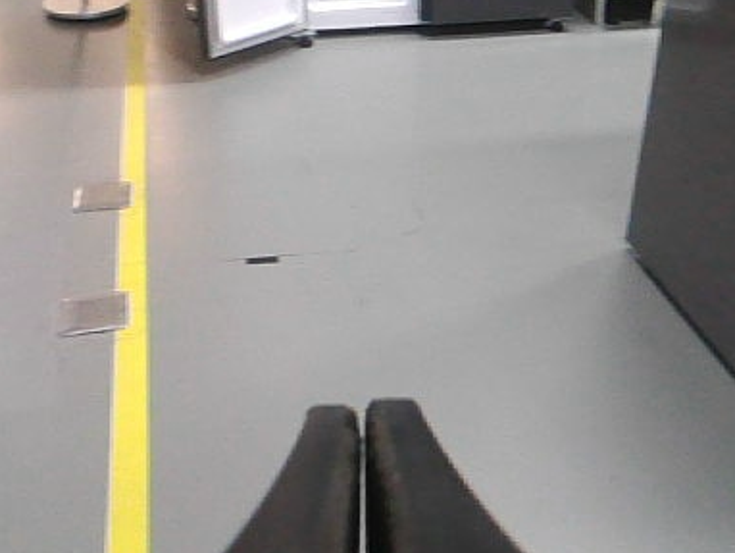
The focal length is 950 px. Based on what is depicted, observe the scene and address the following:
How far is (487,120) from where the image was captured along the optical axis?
7.763 feet

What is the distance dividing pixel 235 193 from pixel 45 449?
2.637 feet

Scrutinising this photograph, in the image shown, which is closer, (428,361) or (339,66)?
(428,361)

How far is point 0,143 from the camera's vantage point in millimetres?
2260

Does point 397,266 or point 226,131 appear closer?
point 397,266

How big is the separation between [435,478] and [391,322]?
156.0 cm

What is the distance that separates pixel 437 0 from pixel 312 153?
89.6cm

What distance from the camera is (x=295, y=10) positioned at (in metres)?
2.75

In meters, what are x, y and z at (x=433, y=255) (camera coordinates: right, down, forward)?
(0.128, -0.041, 1.835)

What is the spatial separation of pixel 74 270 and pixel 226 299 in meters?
0.31

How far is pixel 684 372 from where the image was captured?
5.078 feet

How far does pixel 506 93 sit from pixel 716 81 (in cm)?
104.7

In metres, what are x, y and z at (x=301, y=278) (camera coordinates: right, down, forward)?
(-0.124, 0.004, 1.768)

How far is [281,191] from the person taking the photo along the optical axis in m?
2.06

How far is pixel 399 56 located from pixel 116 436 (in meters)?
1.65

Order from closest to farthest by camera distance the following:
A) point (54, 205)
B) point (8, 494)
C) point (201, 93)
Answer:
point (8, 494) < point (54, 205) < point (201, 93)

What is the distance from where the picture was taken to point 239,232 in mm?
1913

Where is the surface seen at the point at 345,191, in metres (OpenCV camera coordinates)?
(-0.048, -0.184, 2.057)

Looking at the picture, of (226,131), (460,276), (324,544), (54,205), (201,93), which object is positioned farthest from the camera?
(201,93)

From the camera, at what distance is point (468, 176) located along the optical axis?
2.11 meters

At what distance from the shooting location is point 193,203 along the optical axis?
2.01m

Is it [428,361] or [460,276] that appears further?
[460,276]

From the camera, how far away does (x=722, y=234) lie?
1541 mm
